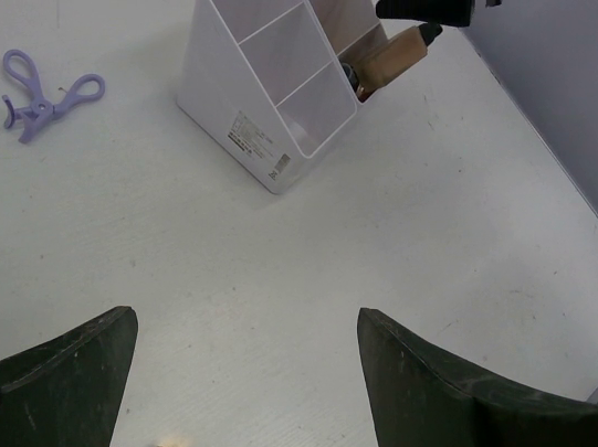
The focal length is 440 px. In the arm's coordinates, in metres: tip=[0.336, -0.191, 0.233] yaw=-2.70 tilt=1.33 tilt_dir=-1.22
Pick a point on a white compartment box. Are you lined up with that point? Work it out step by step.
White compartment box: pixel (262, 121)
Where the gripper would land if lowered straight down: (158, 398)
Error right in the picture ~ 0.053 m
Error up in the picture ~ 0.223 m
Picture right, in the arm's axes = (cos(yaw), sin(yaw)) = (cos(-2.70), sin(-2.70)) = (-0.904, -0.427)
Picture up, in the arm's axes = (-sin(yaw), cos(yaw)) = (0.427, -0.904)
Move = error right * picture right + error up * picture up = 0.053 * (-0.904, -0.427) + 0.223 * (0.427, -0.904) = (0.047, -0.224) m
New position = tip + move = (0.336, -0.191) + (0.047, -0.224) = (0.383, -0.415) m
Length of the move = sqrt(0.047**2 + (-0.224)**2) = 0.229 m
Lined up (within 0.02 m)? 0.229 >= 0.02, so no
